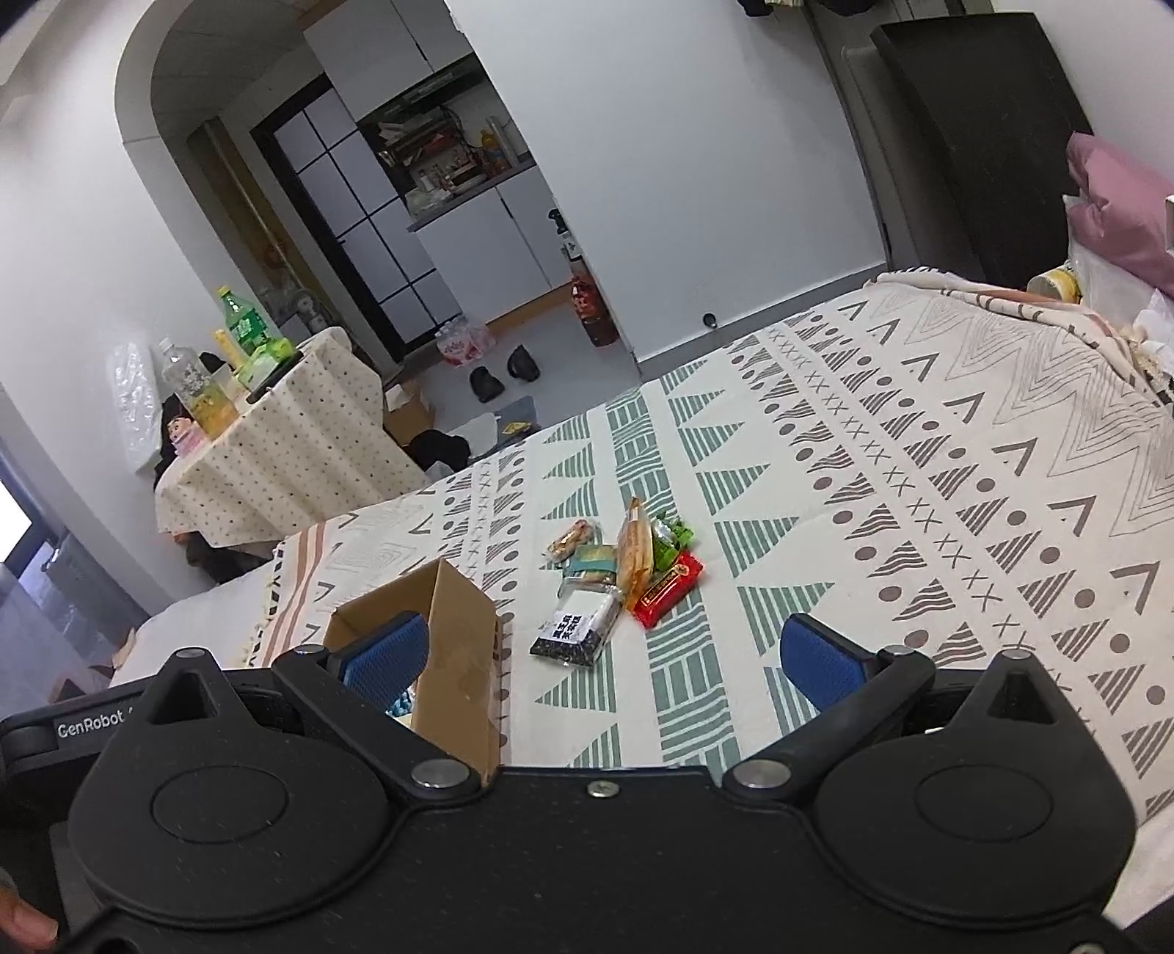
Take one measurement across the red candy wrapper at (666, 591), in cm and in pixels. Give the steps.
Real size ≈ 7.1 cm
Endpoints: (640, 622), (696, 559)
Size in pixels = √((696 − 640)² + (622 − 559)²) = 84 px
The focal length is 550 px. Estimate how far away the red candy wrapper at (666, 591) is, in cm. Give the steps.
Depth = focal length × real size / size in pixels = 550 × 7.1 / 84 = 46.5 cm
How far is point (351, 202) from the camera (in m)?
2.80
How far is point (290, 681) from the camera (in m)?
0.07
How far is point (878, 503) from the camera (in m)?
0.42
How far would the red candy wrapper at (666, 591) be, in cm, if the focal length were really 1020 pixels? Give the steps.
Depth = focal length × real size / size in pixels = 1020 × 7.1 / 84 = 86.2 cm
